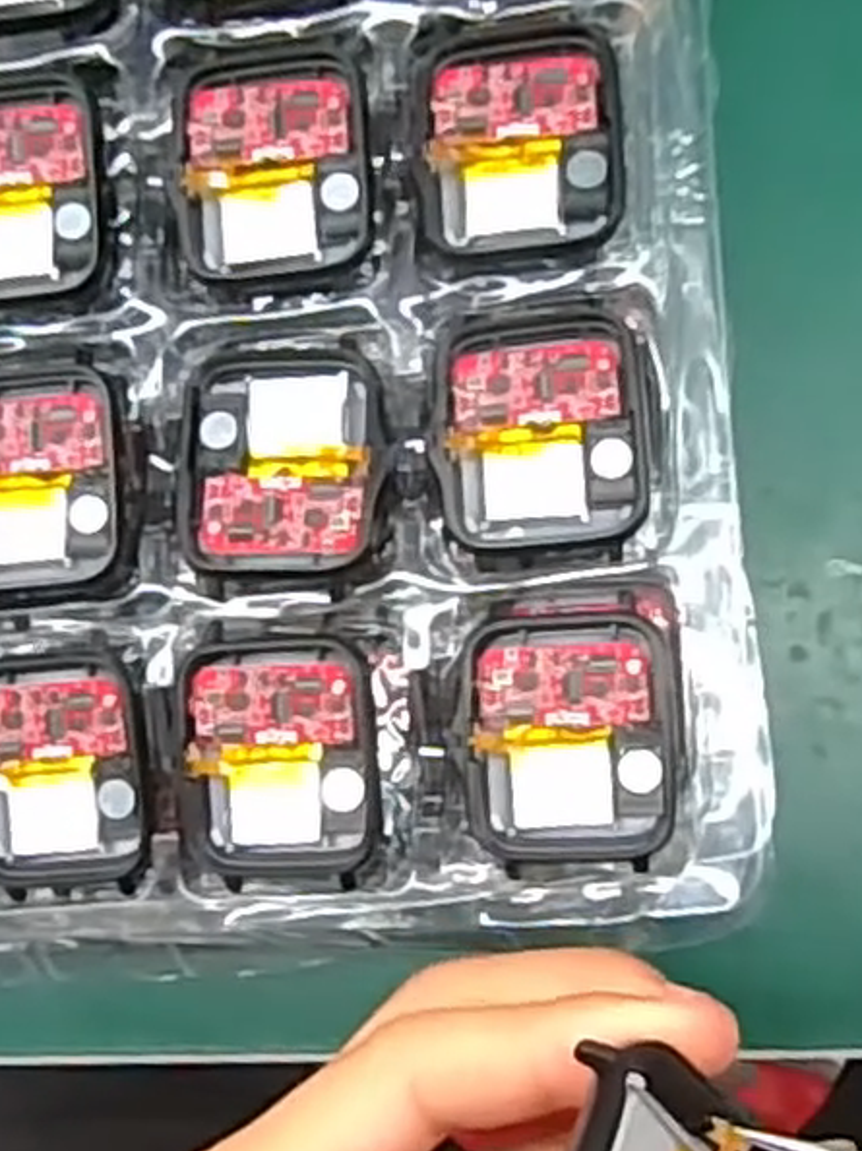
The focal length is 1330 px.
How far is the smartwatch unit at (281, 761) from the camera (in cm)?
24.4
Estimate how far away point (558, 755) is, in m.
0.232
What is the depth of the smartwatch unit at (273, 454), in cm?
24.6
